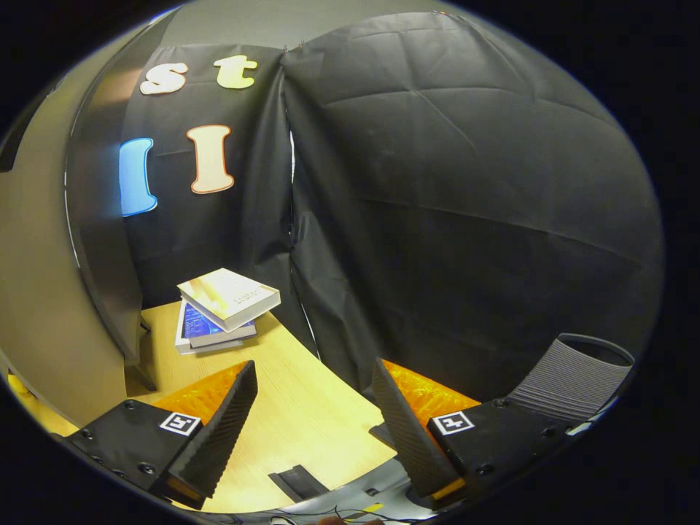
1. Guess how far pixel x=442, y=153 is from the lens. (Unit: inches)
17.4 in.
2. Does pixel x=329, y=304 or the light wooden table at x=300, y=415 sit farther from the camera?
Pixel x=329, y=304.
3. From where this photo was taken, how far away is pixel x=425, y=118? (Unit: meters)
0.429 m.
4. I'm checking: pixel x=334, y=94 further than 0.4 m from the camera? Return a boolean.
True
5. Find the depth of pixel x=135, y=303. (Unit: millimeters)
322 mm.
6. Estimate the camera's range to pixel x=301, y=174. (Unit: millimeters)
787 mm.
